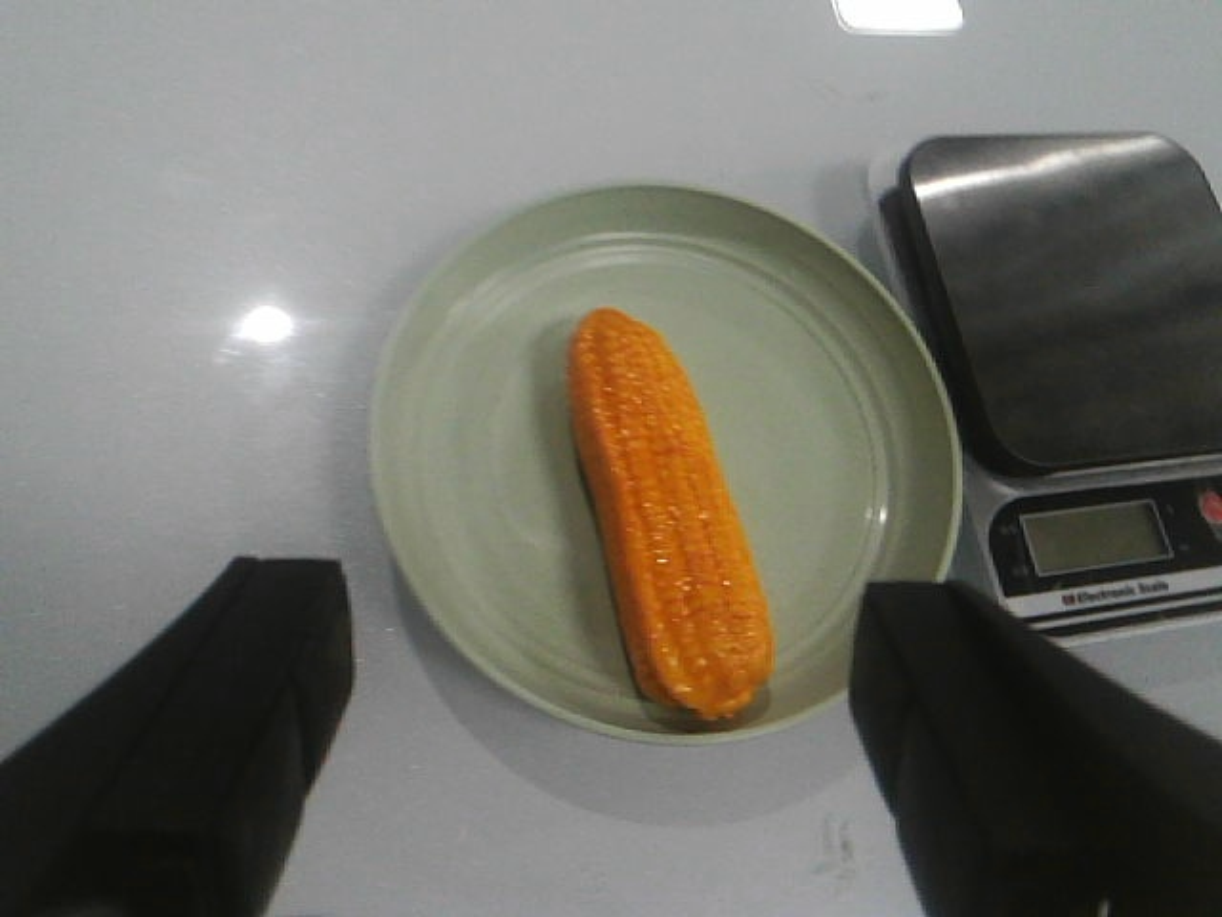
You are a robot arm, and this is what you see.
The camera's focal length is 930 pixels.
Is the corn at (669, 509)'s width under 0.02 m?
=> No
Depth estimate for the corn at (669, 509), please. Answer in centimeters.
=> 28.2 cm
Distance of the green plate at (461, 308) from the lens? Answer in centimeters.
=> 32.3 cm
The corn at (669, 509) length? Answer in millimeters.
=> 133 mm
